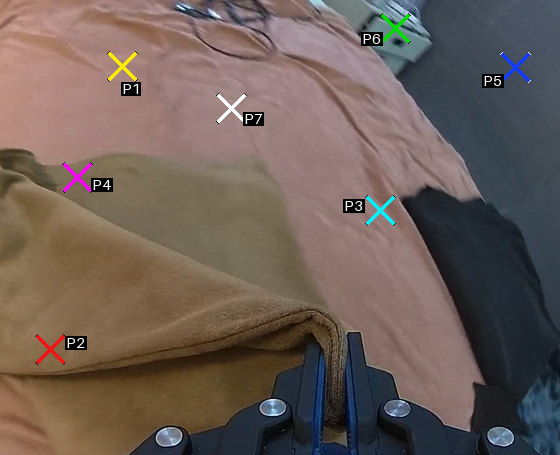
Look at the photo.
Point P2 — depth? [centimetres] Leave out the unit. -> 17.7
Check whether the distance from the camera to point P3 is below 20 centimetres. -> no
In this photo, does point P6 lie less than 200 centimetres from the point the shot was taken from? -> yes
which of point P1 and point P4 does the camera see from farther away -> point P1
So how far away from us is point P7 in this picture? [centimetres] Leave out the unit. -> 44.6
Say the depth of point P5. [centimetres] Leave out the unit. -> 104.4
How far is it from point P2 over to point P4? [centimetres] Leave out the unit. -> 16.3
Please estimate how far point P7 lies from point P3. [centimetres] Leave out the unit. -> 25.3
